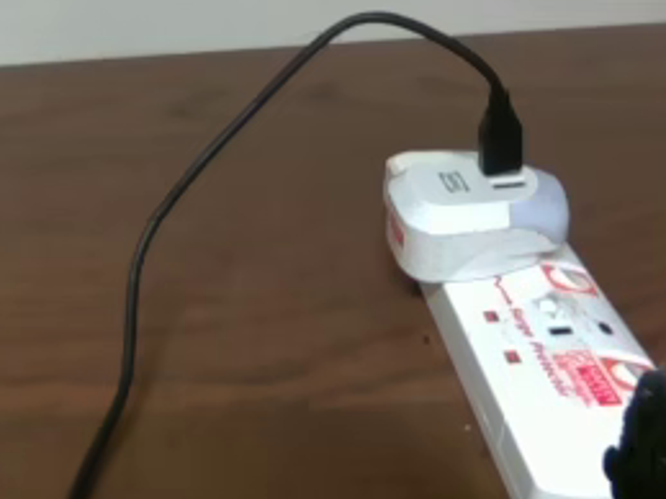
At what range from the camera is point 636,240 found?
0.436 m

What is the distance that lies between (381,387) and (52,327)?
0.474 feet

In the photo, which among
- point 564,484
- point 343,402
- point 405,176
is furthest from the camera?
point 405,176

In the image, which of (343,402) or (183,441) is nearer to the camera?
(183,441)

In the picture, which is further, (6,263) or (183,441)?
(6,263)

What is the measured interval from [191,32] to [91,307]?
0.294 meters

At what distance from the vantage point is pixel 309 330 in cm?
36.9

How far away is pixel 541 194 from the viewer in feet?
1.185

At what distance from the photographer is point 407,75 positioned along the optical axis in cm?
58.2

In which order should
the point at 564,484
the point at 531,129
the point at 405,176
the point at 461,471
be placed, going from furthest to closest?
the point at 531,129
the point at 405,176
the point at 461,471
the point at 564,484

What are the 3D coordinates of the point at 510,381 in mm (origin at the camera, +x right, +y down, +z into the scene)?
(61, 46, 319)

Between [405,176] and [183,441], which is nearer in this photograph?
[183,441]

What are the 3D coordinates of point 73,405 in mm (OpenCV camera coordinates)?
(-104, 62, 327)

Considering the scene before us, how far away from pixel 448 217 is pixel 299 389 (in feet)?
0.299

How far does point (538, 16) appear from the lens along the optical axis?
643 mm

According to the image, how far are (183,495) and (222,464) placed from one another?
0.019 meters

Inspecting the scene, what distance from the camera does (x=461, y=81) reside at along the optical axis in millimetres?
575

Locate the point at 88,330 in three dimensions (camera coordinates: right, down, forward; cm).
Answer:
(-10.8, 3.6, 36.2)

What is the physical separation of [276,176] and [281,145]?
0.113ft

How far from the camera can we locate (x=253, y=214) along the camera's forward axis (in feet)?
1.441

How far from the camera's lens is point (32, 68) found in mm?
585

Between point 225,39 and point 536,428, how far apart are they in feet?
1.318

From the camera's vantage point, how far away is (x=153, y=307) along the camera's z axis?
1.237 ft
